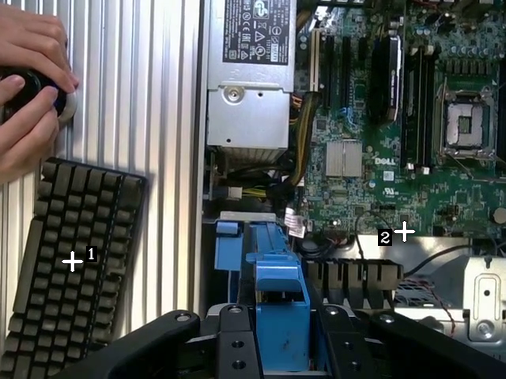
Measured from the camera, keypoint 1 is 0.372 metres away.
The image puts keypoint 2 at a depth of 0.393 metres.
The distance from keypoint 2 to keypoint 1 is 0.412 metres.
